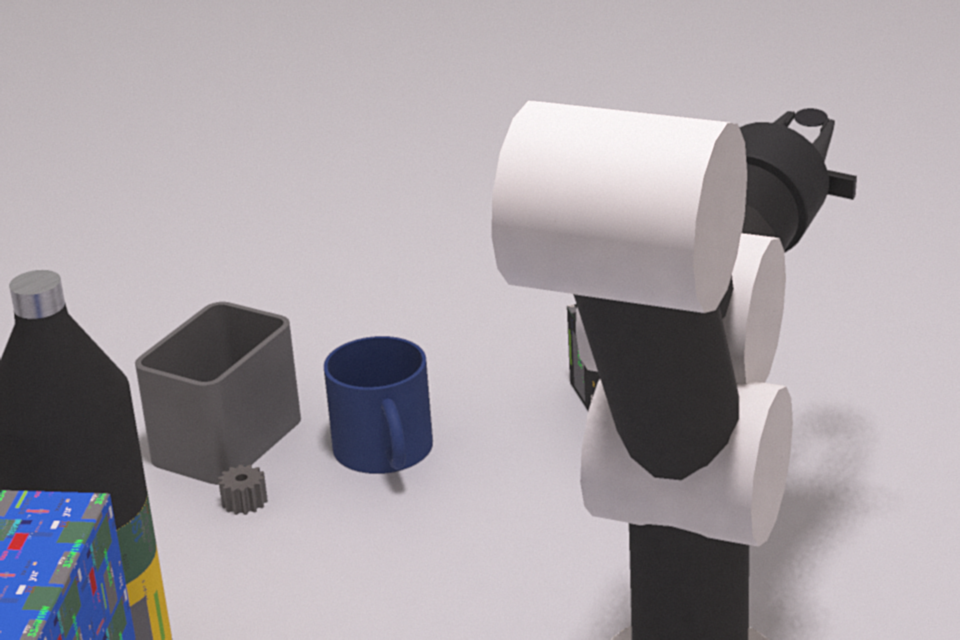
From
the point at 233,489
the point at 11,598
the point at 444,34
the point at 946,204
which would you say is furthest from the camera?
the point at 444,34

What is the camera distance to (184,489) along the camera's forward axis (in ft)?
5.11

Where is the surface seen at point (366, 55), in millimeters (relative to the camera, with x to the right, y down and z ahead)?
(-126, -293, 2277)

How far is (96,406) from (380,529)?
1.121 feet

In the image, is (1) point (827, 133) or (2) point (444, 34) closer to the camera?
(1) point (827, 133)

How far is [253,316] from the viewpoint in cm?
161.1

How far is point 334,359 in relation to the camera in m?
1.57

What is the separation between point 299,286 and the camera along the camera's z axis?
5.986 ft

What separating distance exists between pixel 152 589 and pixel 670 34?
3.858ft

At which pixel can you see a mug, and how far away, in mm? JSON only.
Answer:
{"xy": [382, 413], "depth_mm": 1534}

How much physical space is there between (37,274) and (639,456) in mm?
368

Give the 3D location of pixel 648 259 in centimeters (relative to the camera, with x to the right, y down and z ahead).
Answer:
(7.9, -2.8, 96.9)

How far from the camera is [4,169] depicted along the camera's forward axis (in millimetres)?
2073

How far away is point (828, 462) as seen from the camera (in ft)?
5.05

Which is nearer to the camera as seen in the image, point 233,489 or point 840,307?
point 233,489

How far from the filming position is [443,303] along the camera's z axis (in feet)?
5.85

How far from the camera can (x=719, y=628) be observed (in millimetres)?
1233

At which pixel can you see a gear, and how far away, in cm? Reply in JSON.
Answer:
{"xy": [243, 489], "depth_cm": 151.4}

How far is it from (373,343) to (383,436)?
0.275 feet
